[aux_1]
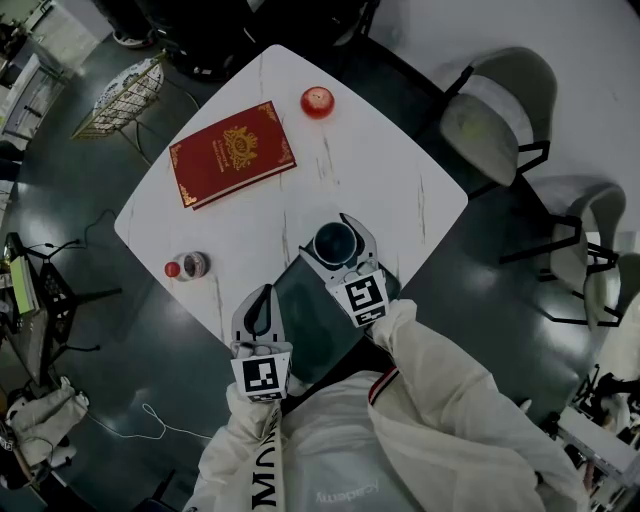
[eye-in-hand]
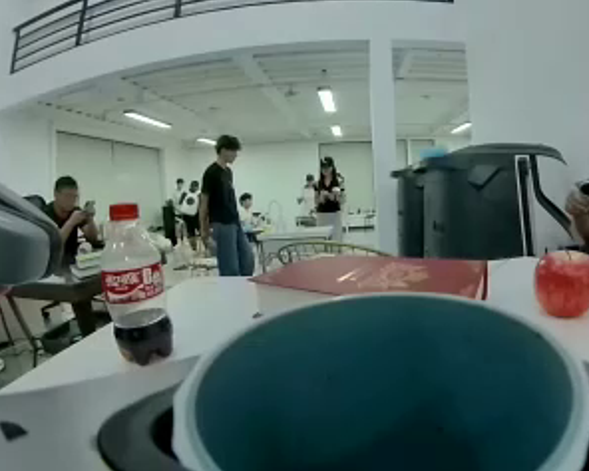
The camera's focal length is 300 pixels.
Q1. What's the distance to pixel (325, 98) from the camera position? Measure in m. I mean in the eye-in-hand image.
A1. The camera is 4.14 m from pixel (325, 98).

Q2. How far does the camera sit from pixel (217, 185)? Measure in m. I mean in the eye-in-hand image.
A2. It's 3.03 m away.

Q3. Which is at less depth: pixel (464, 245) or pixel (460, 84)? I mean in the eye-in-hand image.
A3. Pixel (464, 245) sits closer.

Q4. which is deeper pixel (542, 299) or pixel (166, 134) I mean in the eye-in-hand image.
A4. Pixel (166, 134) lies farther out.

